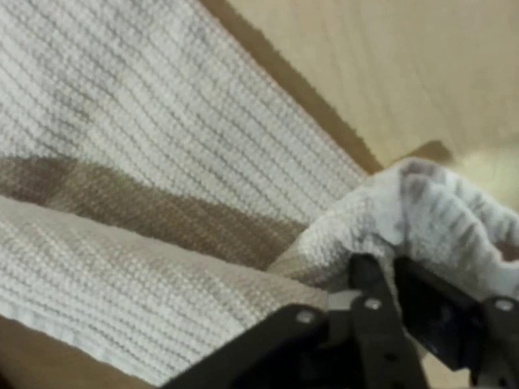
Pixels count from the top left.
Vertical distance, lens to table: 16 cm
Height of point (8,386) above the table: 0 cm
